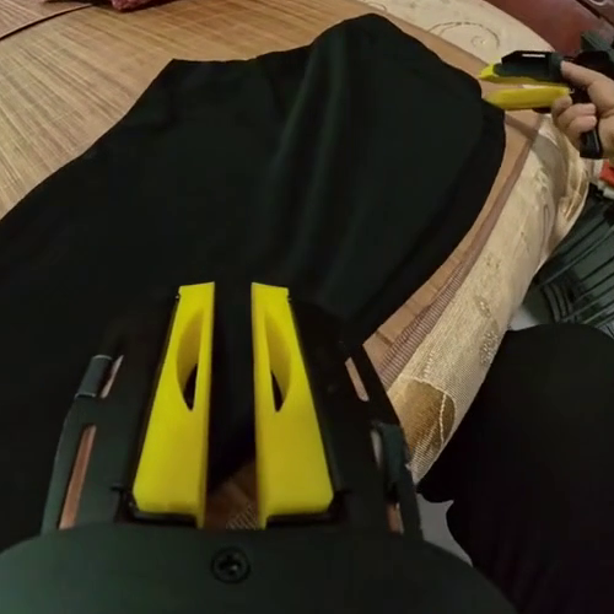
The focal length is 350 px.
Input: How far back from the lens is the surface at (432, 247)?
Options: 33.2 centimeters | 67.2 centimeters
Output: 33.2 centimeters
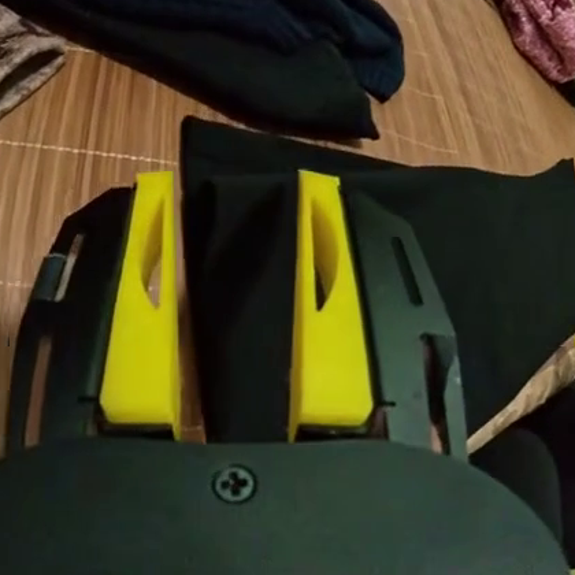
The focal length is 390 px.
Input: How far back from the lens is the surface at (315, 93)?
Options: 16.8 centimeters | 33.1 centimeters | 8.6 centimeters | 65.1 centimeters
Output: 33.1 centimeters
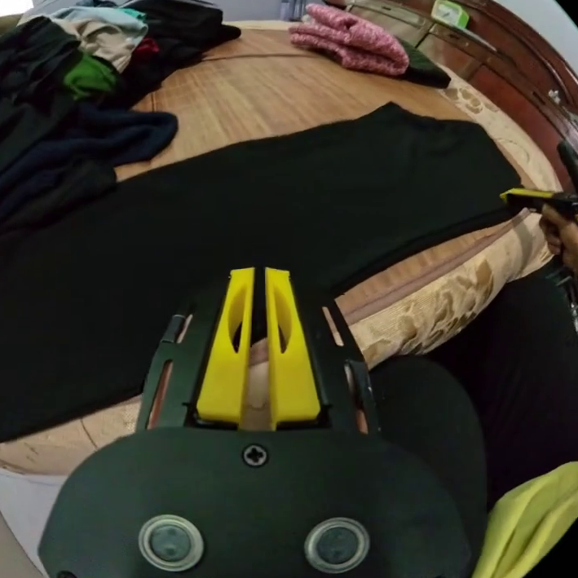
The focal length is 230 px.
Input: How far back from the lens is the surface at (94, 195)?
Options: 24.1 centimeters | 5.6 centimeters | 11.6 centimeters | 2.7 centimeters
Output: 24.1 centimeters
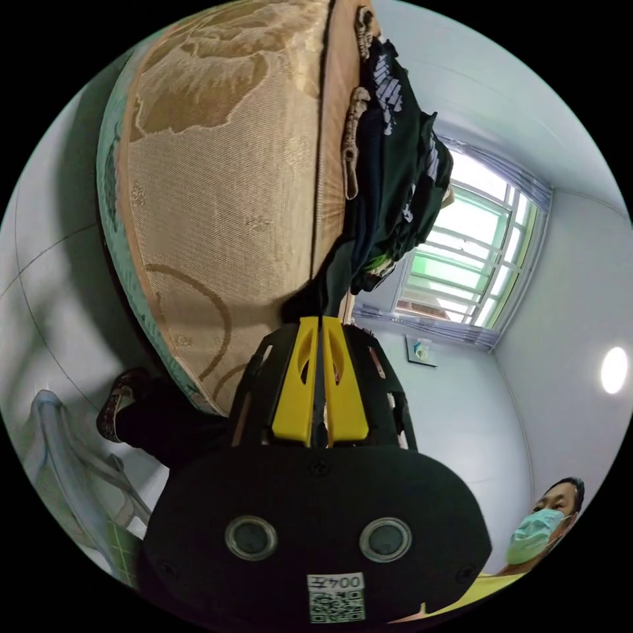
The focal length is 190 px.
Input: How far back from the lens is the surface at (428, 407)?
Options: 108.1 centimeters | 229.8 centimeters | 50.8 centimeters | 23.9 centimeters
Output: 229.8 centimeters
